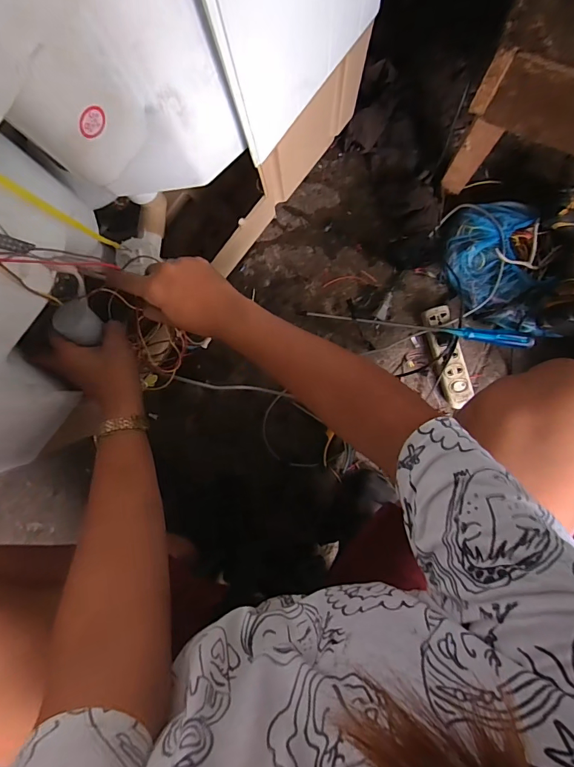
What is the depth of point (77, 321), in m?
0.42
